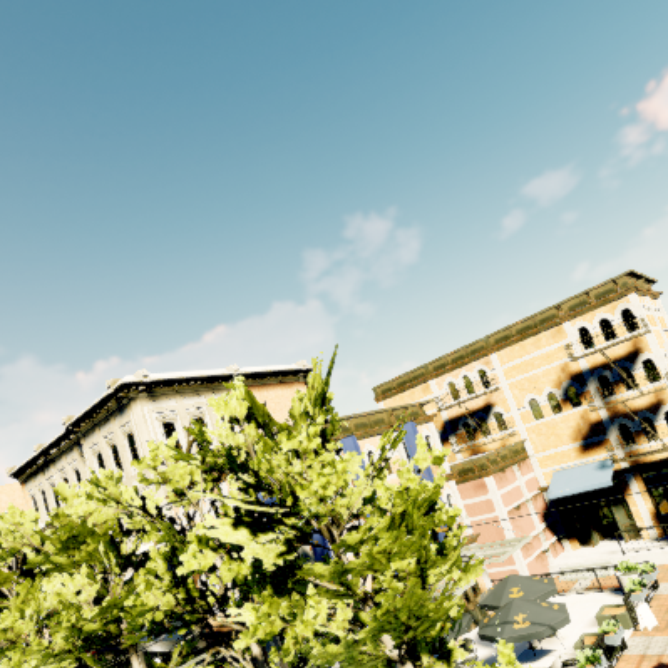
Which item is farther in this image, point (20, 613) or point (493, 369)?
point (493, 369)

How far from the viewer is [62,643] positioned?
14.4 meters

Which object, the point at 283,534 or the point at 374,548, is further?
the point at 283,534

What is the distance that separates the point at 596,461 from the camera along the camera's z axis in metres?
26.5

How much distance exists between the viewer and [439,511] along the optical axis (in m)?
9.99

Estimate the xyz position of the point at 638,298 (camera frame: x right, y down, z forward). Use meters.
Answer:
(13.85, -1.29, 25.92)

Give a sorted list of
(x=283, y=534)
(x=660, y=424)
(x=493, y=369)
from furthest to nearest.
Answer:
1. (x=493, y=369)
2. (x=660, y=424)
3. (x=283, y=534)

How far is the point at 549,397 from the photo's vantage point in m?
28.2

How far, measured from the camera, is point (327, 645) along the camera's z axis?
8255 mm

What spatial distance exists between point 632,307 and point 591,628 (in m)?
14.6

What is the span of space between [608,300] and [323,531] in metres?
21.6

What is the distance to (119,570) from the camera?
15667 millimetres

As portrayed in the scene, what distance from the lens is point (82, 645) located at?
48.9ft

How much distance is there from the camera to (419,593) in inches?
337

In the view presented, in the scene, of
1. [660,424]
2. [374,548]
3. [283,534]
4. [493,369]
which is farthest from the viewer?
[493,369]

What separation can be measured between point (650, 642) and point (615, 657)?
1369mm

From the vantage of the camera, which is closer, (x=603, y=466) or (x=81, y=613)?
(x=81, y=613)

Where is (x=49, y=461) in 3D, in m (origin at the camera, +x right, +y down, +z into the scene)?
(-15.82, 7.21, 28.07)

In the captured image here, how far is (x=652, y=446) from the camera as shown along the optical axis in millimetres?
25145

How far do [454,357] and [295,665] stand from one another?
67.5 ft

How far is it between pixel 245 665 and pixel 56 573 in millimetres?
6808

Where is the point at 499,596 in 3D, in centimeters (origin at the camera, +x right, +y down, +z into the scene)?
(564, 907, 1753)

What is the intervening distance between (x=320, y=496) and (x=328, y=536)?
1.66m
